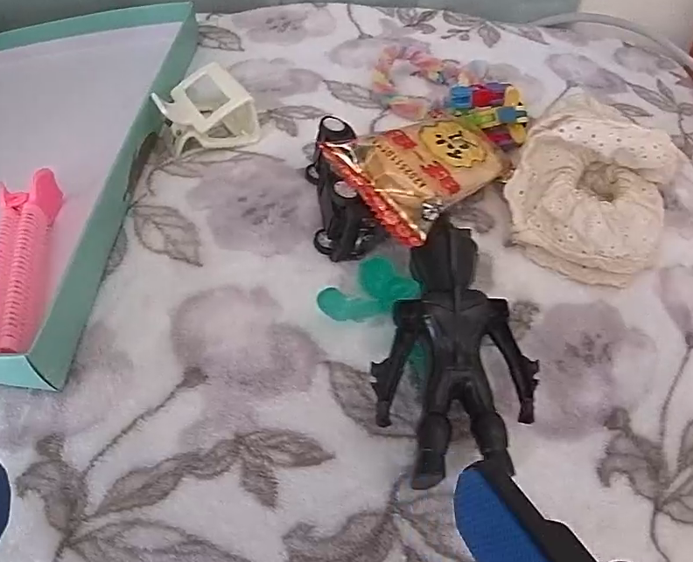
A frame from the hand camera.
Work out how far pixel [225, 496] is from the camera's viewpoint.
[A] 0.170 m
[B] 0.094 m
A
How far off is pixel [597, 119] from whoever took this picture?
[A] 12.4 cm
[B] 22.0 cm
B
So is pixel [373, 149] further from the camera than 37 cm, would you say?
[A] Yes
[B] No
B
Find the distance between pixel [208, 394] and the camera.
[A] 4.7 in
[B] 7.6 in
B
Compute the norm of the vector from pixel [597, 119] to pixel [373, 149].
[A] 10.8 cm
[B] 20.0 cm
A
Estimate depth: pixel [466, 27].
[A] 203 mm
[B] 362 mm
B
